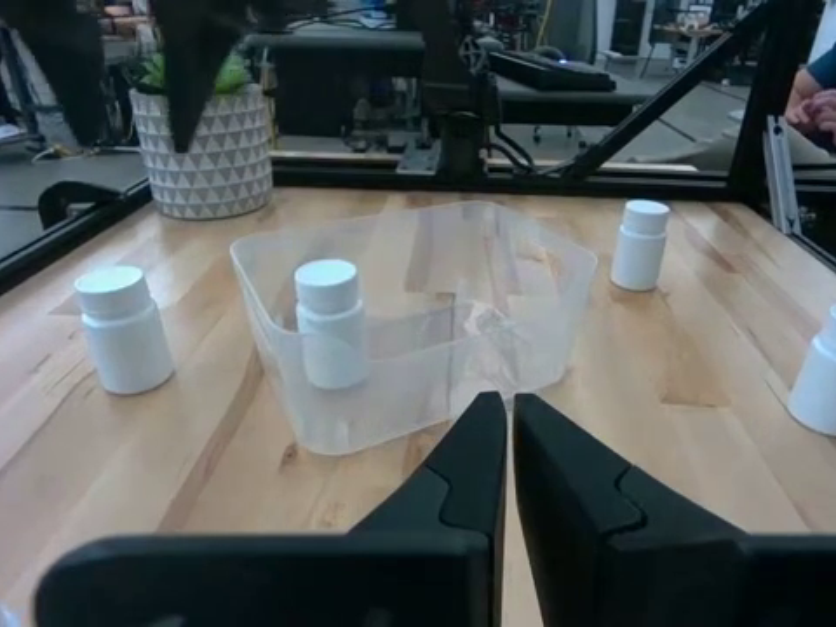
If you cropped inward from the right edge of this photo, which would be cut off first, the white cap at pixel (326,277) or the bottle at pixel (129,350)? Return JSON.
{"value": "the white cap"}
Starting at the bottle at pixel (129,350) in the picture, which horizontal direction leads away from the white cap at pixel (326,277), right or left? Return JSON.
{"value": "left"}
